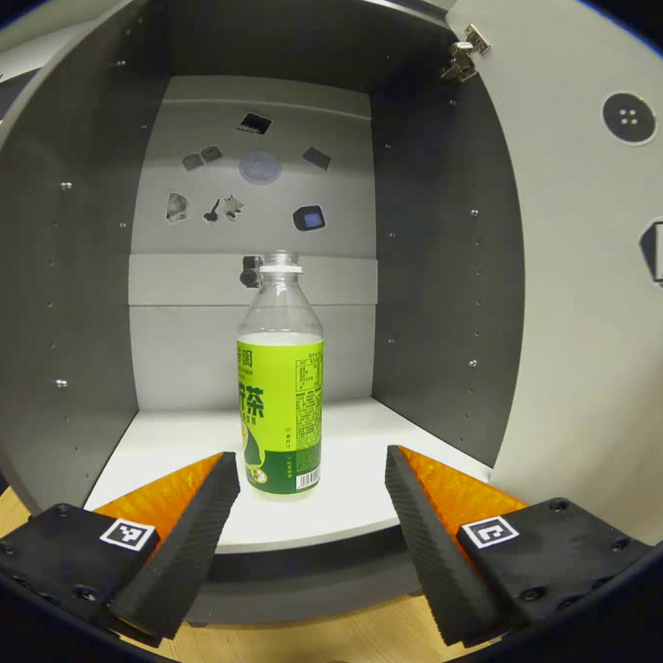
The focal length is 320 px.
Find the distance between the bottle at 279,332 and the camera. 21 cm.
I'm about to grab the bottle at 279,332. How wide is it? 6 cm.
